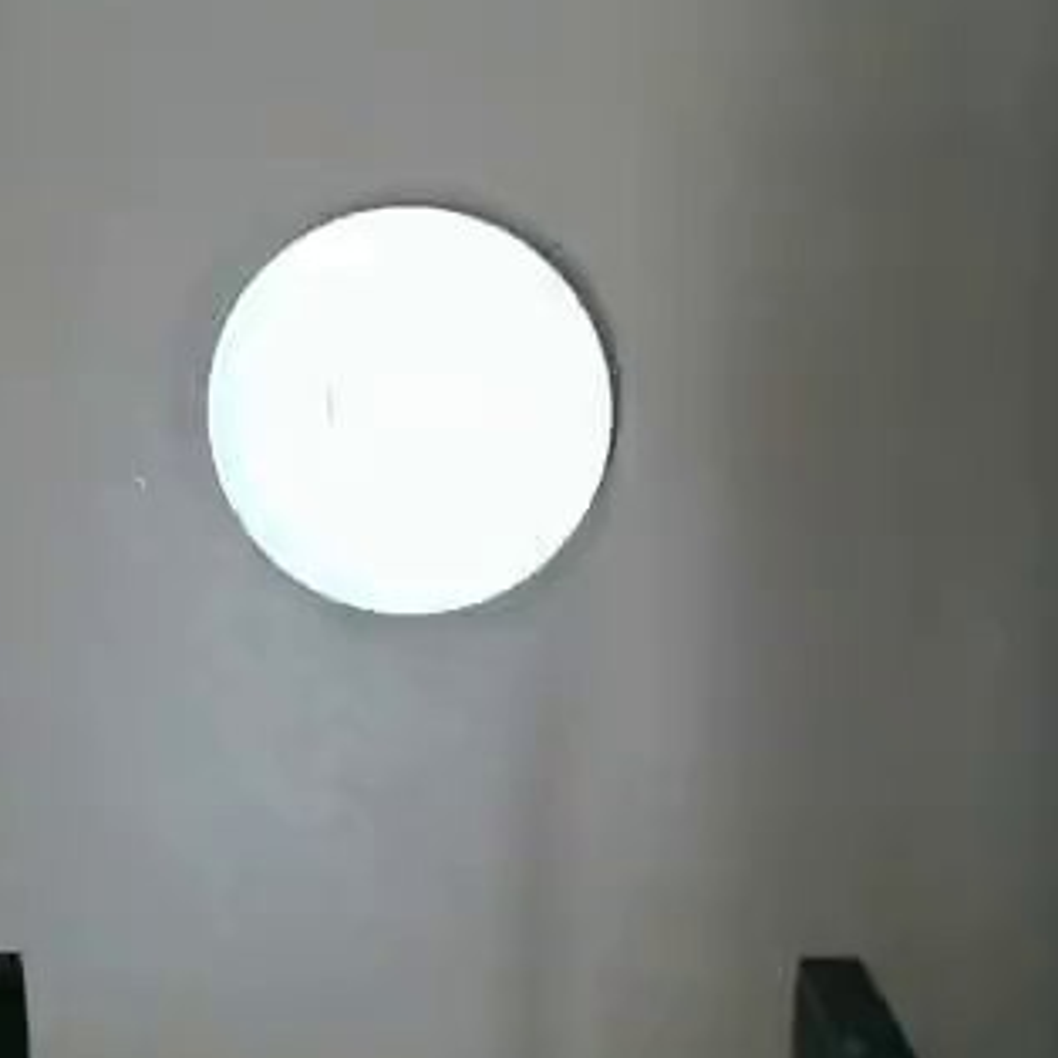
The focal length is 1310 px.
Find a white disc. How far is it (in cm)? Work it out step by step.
Pixel: (409, 409)
Opposite edges: (411, 207), (411, 614)
Size in pixels = 614 - 207 = 407 px
Real size ~ 18.7 cm
Depth = focal length * real size / size in pixels = 1310 * 18.7 / 407 = 60.2 cm
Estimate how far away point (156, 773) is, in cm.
64.2
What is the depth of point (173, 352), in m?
0.617
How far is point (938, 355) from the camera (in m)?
0.604
